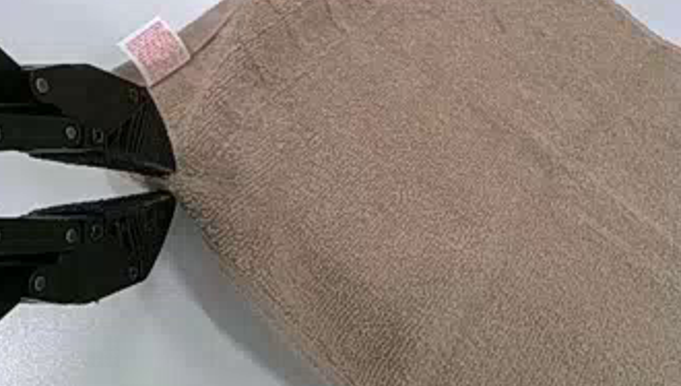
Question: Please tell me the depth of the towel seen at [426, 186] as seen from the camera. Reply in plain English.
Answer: 9.4 inches.

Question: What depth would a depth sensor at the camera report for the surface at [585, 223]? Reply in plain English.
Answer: Somewhere near 9.8 inches.

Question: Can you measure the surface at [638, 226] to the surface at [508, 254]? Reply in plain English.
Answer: Somewhere around 3.4 inches.

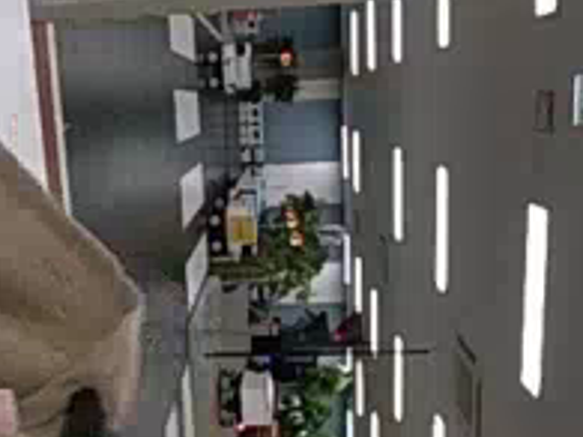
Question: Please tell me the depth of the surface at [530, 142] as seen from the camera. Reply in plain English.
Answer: 175.2 inches.

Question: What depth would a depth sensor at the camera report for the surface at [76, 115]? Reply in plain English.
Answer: Somewhere near 134.3 inches.

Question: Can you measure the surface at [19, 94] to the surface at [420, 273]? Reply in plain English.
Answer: Somewhere around 272.1 inches.

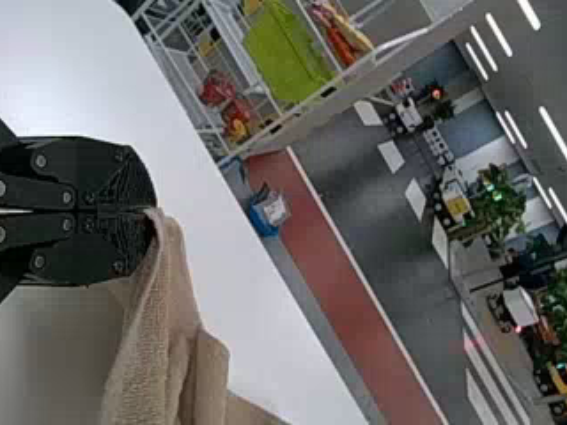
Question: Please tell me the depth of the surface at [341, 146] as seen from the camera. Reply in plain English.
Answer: 183.2 inches.

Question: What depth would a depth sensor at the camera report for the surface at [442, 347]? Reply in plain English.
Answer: Somewhere near 159.8 inches.

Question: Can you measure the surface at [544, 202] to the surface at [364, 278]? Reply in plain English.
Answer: Somewhere around 246.7 inches.

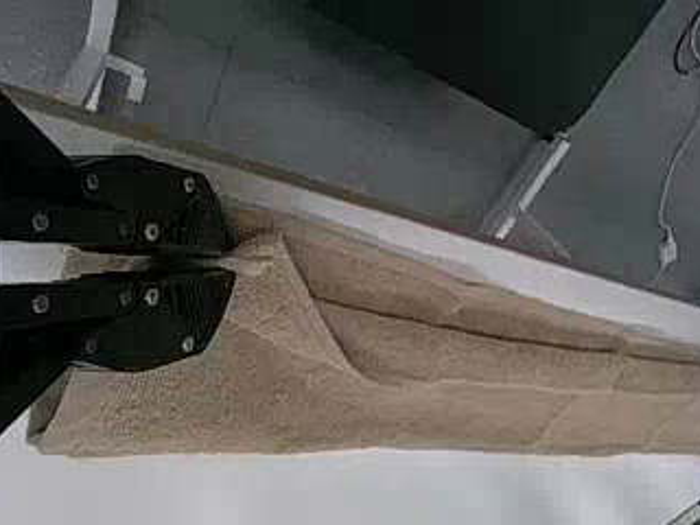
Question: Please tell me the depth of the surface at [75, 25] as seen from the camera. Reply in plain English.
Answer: 32.8 inches.

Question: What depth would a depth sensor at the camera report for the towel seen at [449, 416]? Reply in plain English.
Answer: Somewhere near 14.5 inches.

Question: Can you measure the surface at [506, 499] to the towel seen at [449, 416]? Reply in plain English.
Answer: Somewhere around 10.4 inches.

